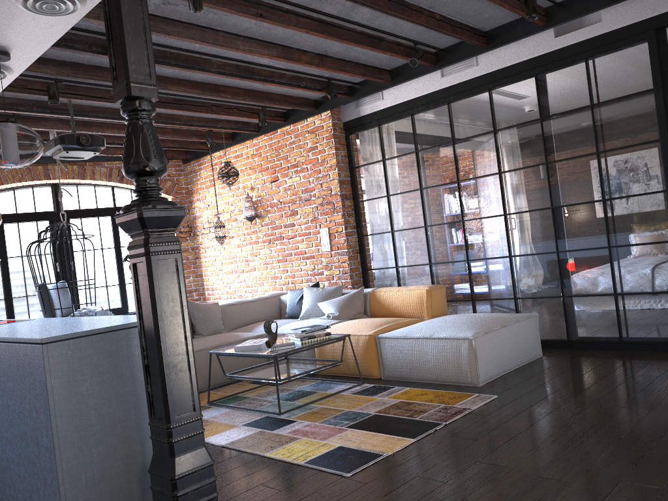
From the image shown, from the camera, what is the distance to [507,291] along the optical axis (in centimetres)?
519

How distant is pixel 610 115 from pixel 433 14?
1.58 m

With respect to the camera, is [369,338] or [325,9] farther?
[369,338]

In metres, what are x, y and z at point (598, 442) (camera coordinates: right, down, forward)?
(1.23, 0.88, 2.69)

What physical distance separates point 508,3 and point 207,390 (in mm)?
3832

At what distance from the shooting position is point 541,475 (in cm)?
240

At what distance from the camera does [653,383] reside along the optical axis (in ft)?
11.6

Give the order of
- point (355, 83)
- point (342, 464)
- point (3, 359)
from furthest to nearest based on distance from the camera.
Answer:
point (355, 83)
point (342, 464)
point (3, 359)

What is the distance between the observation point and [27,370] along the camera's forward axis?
225 cm

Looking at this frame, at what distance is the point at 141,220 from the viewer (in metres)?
2.08

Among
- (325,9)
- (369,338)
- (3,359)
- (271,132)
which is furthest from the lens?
(271,132)

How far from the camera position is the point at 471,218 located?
5379 mm

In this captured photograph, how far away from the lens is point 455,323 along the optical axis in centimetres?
436

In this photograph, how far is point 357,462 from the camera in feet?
9.13

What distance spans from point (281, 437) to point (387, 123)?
3657mm

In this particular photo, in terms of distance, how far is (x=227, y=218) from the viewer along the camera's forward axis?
25.2 feet

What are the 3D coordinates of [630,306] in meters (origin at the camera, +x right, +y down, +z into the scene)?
(2.30, 0.41, 4.48)

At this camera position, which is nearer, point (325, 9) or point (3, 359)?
point (3, 359)

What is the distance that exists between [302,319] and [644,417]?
3453 mm

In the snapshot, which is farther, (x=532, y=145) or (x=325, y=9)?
(x=532, y=145)

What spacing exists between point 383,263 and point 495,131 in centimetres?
180

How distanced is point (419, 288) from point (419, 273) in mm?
629

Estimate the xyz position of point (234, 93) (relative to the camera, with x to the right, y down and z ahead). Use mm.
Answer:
(-946, -1528, 5503)
